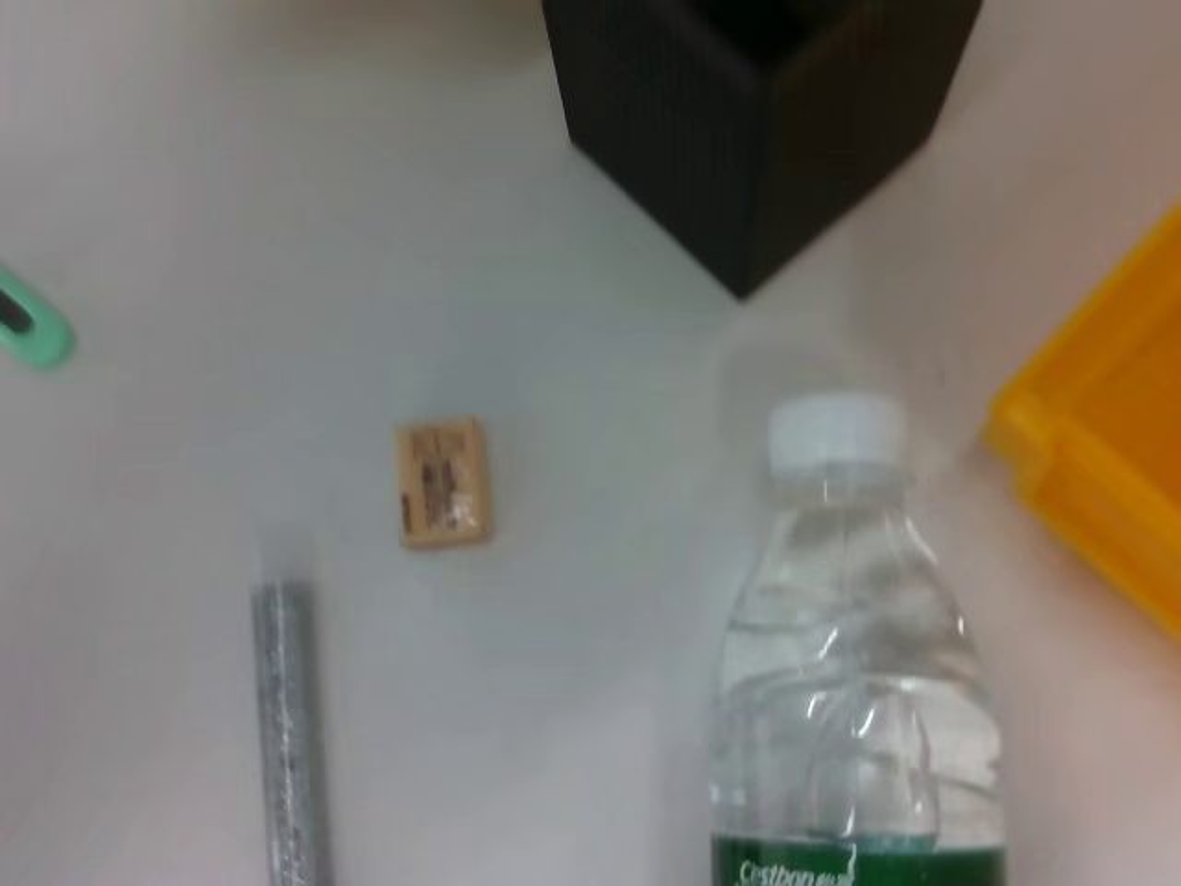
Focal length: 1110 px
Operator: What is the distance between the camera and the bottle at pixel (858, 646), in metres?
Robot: 0.223 metres.
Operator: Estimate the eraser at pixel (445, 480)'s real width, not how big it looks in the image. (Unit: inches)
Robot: 0.9 inches.
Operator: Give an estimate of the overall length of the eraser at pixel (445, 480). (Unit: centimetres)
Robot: 3.2 centimetres.
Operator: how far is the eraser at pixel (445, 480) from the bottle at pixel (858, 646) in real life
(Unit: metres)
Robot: 0.113 metres.
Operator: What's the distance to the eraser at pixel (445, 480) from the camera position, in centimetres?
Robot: 28.3 centimetres.
